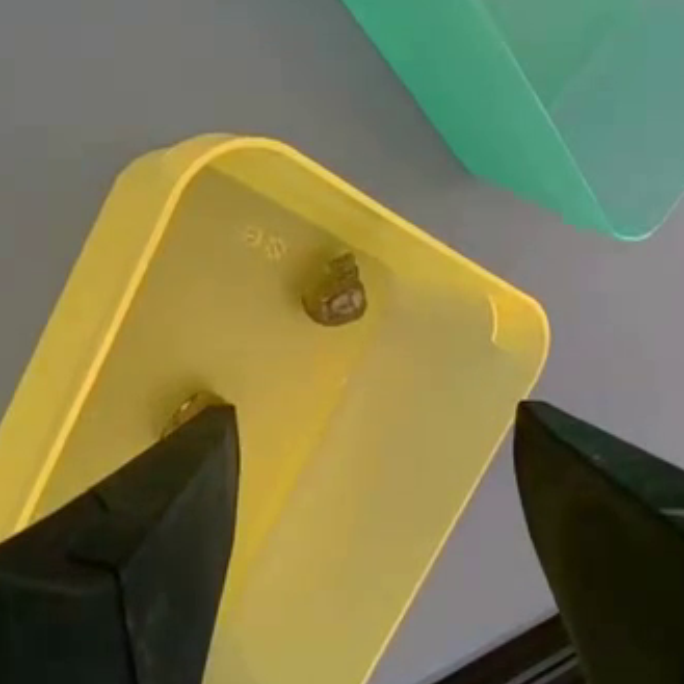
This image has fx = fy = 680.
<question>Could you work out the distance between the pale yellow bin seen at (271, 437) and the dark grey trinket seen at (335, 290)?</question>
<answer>6.0 cm</answer>
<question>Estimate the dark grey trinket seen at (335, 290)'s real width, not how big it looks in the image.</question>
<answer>2.1 cm</answer>
